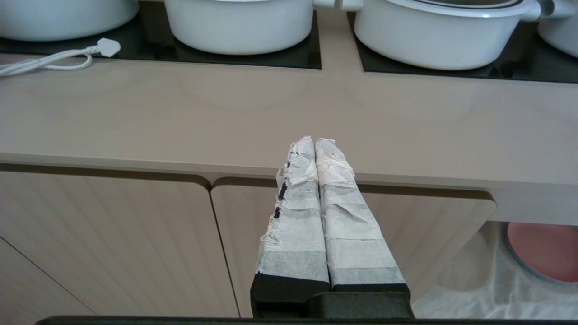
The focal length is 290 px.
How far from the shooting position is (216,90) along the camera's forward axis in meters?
0.50

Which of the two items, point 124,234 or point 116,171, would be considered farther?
point 124,234

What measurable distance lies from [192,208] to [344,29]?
57.2 cm

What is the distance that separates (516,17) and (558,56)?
237 mm

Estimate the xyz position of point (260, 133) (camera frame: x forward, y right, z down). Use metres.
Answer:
(0.428, -0.045, -0.046)

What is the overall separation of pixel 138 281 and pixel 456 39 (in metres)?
0.79

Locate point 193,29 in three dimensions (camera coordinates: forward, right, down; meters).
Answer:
(0.557, -0.188, -0.259)

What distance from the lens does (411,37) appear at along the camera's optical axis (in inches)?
21.64

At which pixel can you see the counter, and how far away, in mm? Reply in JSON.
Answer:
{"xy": [180, 113], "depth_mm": 451}

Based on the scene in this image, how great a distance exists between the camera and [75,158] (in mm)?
371

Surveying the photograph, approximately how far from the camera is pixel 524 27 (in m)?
0.78

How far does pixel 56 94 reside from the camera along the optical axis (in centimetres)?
46.7

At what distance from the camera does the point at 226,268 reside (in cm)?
56.2

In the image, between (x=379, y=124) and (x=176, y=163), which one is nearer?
(x=176, y=163)

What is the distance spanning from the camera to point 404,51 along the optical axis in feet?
1.88

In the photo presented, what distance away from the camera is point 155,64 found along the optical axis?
0.55 metres

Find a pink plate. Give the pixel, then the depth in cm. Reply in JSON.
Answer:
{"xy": [546, 250], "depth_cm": 78.8}

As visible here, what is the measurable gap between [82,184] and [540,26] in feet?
3.28

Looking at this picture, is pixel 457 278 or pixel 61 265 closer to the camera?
pixel 61 265
